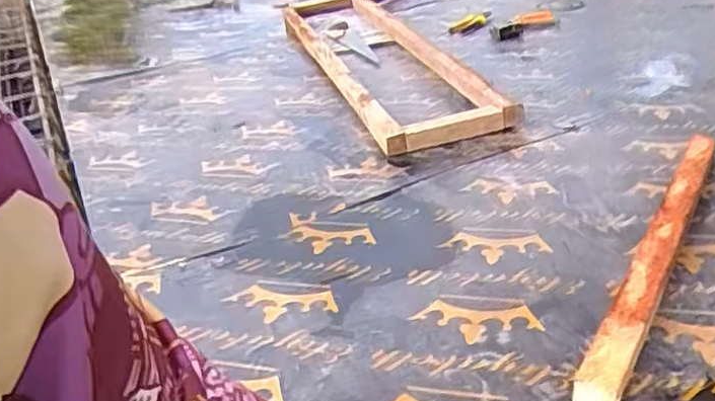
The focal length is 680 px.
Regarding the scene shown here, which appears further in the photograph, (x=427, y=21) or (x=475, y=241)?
(x=427, y=21)

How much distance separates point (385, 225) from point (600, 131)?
522 millimetres

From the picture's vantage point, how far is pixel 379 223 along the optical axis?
1116mm

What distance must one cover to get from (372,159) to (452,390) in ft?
2.05

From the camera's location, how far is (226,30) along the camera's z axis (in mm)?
2412

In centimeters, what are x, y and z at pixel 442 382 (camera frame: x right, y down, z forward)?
(9.8, 20.8, 78.0)

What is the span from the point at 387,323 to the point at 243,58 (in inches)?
56.61

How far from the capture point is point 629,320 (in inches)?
30.07

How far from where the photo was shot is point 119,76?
2187 millimetres

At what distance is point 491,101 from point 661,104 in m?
0.35

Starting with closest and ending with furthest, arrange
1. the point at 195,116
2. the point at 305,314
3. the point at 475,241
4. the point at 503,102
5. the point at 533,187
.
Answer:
the point at 305,314, the point at 475,241, the point at 533,187, the point at 503,102, the point at 195,116

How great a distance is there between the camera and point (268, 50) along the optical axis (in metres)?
2.17

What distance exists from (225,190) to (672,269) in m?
0.80

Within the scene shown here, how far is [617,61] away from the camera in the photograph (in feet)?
5.24

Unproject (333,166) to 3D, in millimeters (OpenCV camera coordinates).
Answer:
(-46, -66, 1312)

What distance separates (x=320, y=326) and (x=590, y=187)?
1.682ft

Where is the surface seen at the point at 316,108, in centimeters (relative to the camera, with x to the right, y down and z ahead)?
(-9.5, -21.7, 160.1)

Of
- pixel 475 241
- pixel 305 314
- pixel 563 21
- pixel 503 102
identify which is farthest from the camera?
pixel 563 21

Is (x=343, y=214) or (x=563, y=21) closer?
(x=343, y=214)

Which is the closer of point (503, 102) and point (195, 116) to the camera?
point (503, 102)

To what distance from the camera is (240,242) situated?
1138 millimetres

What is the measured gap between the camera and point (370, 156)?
1.33 meters

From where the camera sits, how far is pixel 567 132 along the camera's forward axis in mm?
1328
